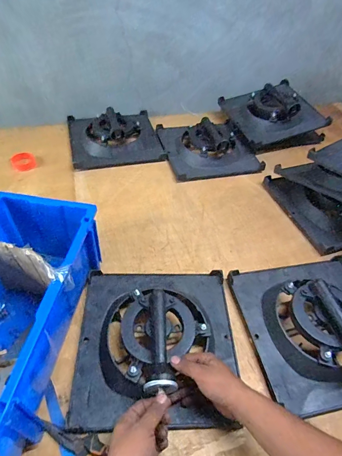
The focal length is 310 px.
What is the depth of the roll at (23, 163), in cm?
96.1
